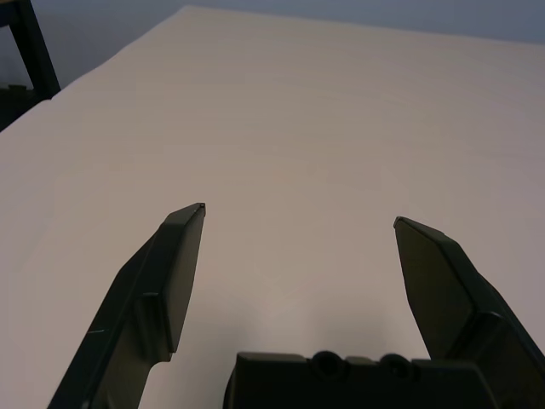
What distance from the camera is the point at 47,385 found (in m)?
0.158
